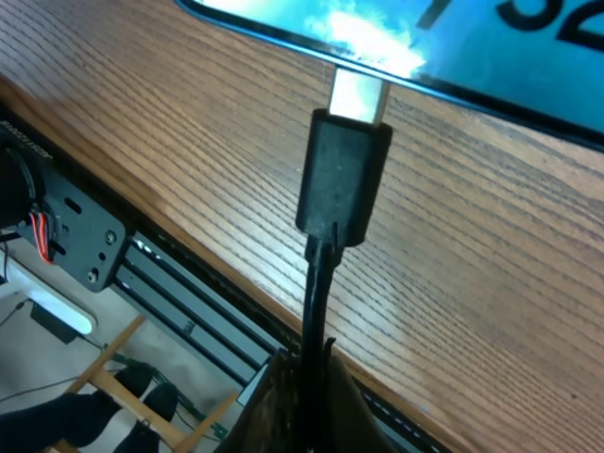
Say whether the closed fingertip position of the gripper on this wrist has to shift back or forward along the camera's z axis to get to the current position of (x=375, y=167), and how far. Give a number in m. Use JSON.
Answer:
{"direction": "back", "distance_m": 0.020}

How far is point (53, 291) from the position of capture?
1599mm

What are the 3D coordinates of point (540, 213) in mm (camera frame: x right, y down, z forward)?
(132, -7, 219)

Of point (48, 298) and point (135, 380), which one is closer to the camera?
point (135, 380)

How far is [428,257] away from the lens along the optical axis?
248mm

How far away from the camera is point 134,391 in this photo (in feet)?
4.579

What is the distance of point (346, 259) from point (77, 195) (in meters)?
0.193

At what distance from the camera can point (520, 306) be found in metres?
0.238

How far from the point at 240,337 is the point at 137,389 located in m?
1.329

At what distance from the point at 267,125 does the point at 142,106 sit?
9.2 centimetres

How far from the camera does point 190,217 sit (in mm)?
295

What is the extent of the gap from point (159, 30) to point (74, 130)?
0.104 meters

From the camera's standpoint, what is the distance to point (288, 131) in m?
0.253

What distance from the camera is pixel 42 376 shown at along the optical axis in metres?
1.811

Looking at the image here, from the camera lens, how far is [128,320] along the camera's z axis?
1.542 m

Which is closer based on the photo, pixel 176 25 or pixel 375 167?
pixel 375 167

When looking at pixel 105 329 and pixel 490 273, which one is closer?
pixel 490 273

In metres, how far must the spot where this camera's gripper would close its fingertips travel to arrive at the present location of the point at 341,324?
0.191

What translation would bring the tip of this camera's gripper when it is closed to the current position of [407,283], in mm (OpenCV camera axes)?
(64, 2, 162)

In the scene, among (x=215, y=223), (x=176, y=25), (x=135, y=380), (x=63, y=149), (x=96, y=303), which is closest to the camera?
(x=176, y=25)

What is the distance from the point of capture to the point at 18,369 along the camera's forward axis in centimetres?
184.6

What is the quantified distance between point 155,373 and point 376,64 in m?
1.688

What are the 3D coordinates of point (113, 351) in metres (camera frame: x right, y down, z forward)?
(-0.678, 0.453, 1.496)

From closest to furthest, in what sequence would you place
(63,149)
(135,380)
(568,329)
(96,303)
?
(568,329)
(63,149)
(135,380)
(96,303)

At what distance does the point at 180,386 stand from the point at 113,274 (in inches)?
54.08

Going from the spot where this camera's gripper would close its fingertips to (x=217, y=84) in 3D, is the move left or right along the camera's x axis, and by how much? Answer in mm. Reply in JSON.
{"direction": "left", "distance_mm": 57}

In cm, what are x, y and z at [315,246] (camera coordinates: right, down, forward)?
(0.3, 0.4, 8.0)
